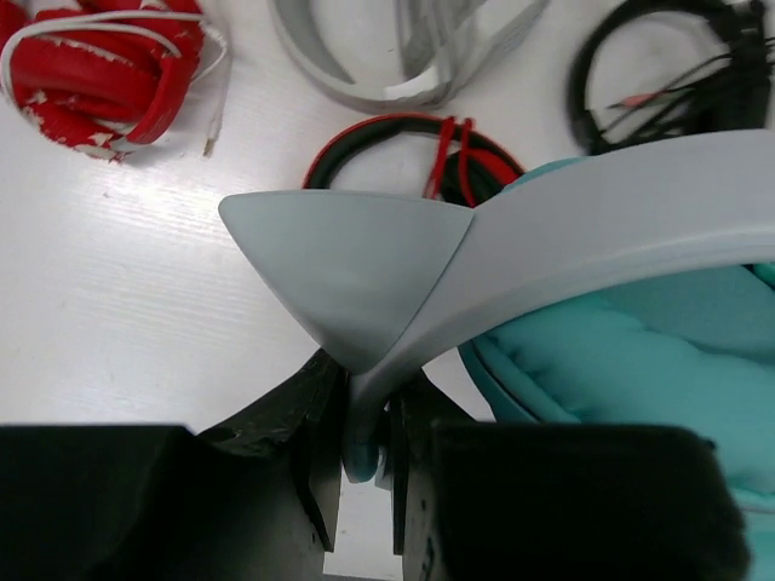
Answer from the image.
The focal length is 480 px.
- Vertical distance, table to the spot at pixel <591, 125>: 0.031 meters
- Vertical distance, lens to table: 0.406 meters
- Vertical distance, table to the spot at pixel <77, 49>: 0.081 meters
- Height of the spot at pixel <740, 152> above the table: 0.342 meters
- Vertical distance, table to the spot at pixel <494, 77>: 0.000 meters
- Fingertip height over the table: 0.262 meters
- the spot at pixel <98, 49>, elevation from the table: 0.078 meters
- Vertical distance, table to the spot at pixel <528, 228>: 0.328 meters
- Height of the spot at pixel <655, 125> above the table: 0.041 meters
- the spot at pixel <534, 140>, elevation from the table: 0.000 meters
